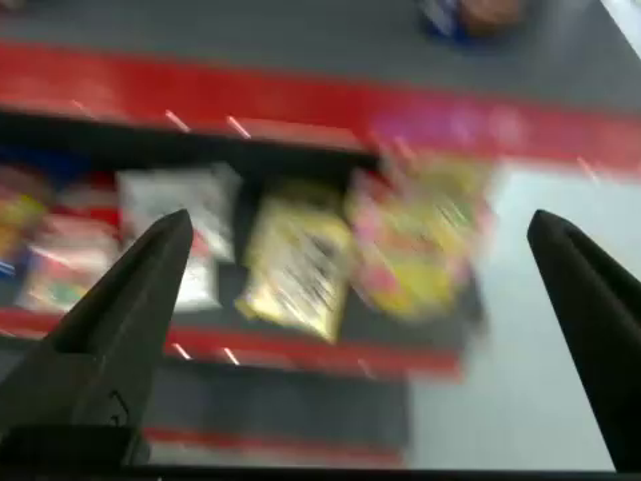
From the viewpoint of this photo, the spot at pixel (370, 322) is 0.636 metres away.
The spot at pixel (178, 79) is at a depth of 0.280 metres.
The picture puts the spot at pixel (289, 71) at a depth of 0.277 metres.
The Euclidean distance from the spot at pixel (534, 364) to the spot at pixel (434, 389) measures 0.297 metres.
